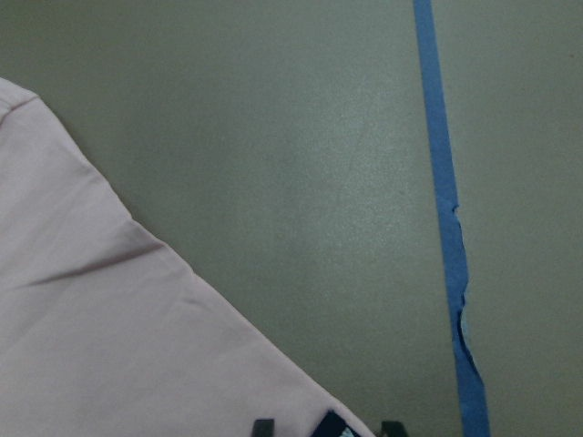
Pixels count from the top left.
Relative to the camera, the sleeve tag seen at (333,424) sits at a depth of 6 inches.
Relative to the camera, the spot at (465,41) sits at a depth of 9 inches.
Relative to the camera, the spot at (315,259) sits at a depth of 7 inches.
Relative to the camera, the spot at (113,189) sits at a depth of 8 inches.
Relative to the camera, the spot at (314,403) sits at a depth of 6 inches.
Relative to the camera, the spot at (21,26) sits at a depth of 9 inches.
Seen from the camera, the spot at (272,191) lies at a depth of 8 inches.
A straight line from the spot at (113,189) to the sleeve tag seen at (333,424) would be 5 inches long.
